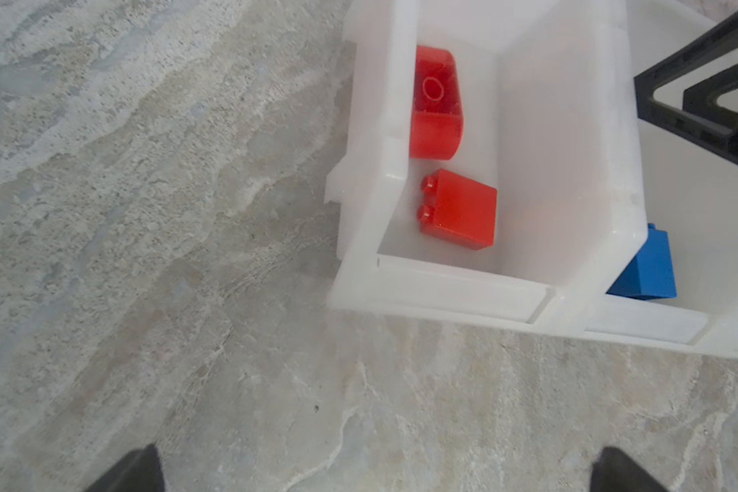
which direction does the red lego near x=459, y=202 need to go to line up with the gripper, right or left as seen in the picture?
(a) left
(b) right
a

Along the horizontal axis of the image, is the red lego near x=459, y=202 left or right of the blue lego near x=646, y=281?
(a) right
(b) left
b

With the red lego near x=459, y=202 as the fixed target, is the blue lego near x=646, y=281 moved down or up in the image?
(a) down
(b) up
b

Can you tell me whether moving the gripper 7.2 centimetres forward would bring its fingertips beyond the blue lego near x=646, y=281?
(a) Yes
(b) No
b

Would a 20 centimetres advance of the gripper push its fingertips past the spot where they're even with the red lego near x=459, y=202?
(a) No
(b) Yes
b

